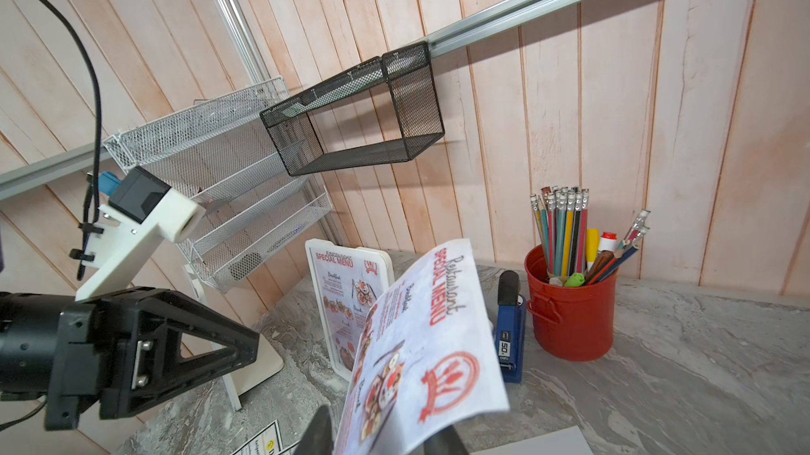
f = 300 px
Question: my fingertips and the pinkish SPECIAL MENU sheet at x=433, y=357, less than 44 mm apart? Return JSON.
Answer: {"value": true}

